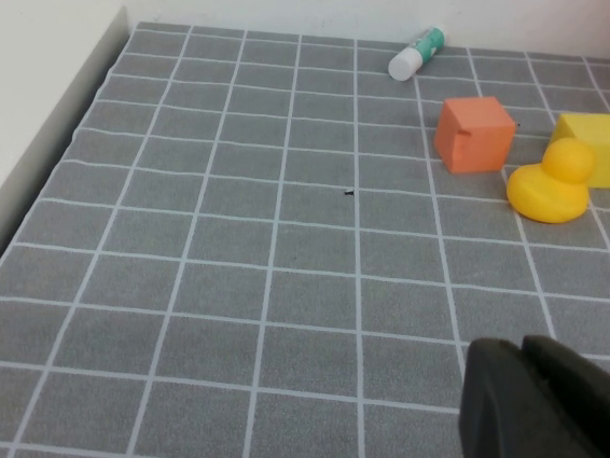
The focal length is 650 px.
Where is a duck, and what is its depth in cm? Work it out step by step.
Pixel: (546, 191)
Edges: (543, 222), (556, 140)
Apparent size = sqrt((556 - 543)**2 + (222 - 140)**2) = 83 px
Actual size ~ 5.0 cm
Depth = focal length * actual size / apparent size = 650 * 5.0 / 83 = 39.2 cm
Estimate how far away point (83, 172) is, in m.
0.433
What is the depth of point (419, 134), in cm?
47.7
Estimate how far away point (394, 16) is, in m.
0.574
